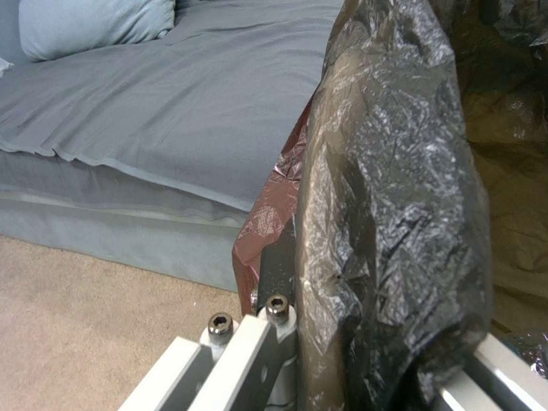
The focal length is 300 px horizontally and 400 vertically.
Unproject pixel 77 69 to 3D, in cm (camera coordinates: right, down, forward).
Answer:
(-54.1, -28.2, 83.5)

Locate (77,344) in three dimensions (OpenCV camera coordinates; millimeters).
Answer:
(-430, 228, 653)

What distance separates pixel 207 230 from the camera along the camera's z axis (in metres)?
0.540

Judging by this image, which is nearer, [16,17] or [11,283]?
[11,283]

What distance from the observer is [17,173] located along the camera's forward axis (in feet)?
2.087

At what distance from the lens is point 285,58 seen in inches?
21.69

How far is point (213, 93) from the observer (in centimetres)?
52.6

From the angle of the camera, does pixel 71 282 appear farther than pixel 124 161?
Yes

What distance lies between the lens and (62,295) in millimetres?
757

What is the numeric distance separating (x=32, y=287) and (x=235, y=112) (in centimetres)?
73.1

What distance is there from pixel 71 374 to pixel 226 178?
0.492m

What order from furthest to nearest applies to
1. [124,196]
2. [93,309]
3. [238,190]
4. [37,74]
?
[37,74] → [93,309] → [124,196] → [238,190]

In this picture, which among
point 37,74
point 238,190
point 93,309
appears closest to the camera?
point 238,190

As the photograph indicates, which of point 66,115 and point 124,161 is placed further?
point 66,115

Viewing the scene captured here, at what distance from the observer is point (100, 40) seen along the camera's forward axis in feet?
2.964

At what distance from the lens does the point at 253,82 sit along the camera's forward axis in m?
0.517

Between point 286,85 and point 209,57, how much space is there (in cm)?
25.6

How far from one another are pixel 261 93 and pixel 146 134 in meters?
0.192

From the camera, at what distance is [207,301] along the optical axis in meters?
0.647

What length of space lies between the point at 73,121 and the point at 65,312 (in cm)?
35.6

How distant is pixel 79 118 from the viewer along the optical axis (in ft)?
1.956

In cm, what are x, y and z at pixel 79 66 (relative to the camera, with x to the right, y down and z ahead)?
(-54.2, -29.0, 84.1)

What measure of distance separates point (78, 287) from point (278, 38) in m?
0.669
